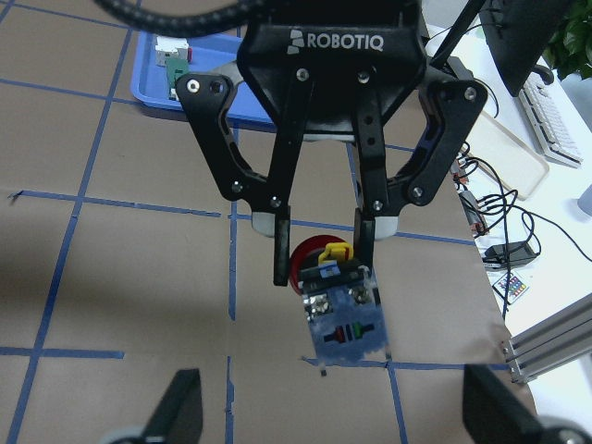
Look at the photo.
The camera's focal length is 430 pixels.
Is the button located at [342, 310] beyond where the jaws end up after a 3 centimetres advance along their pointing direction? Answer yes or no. no
